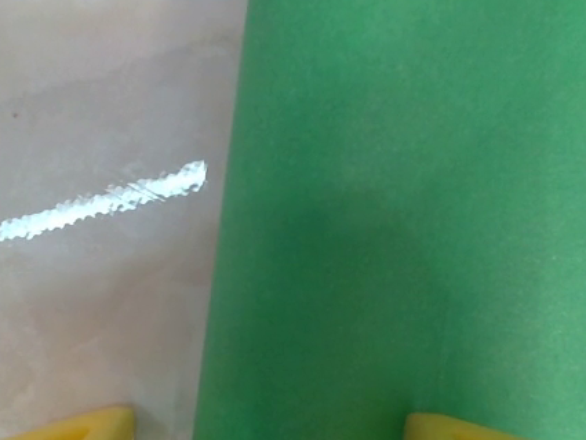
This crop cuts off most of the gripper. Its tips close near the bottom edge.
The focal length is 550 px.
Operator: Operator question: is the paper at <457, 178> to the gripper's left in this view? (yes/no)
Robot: no
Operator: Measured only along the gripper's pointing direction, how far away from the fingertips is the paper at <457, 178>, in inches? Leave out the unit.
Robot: 0.3
